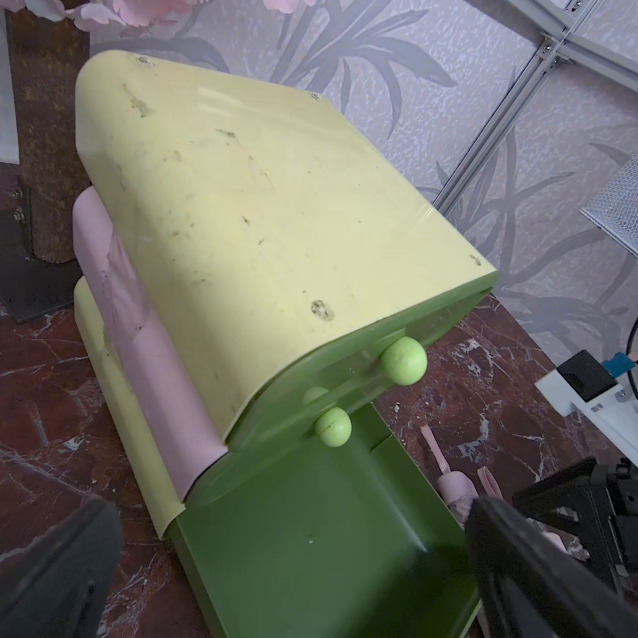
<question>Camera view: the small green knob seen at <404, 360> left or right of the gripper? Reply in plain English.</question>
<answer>Right, that's it.</answer>
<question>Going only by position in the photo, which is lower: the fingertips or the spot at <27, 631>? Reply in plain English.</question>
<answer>In the photo, the spot at <27, 631> appears lower than the fingertips.</answer>
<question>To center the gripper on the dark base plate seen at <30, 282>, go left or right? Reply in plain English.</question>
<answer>Pretty sure it's left.</answer>
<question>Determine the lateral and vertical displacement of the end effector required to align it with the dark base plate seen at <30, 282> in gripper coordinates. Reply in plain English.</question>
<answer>Move 0.250 m left and 0.049 m down.</answer>
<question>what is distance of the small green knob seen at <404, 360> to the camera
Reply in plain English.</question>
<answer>Roughly 0.185 m from the viewpoint.</answer>
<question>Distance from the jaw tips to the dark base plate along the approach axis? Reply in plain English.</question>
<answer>Still 0.261 m.</answer>
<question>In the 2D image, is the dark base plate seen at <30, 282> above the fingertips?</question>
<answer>Yes.</answer>
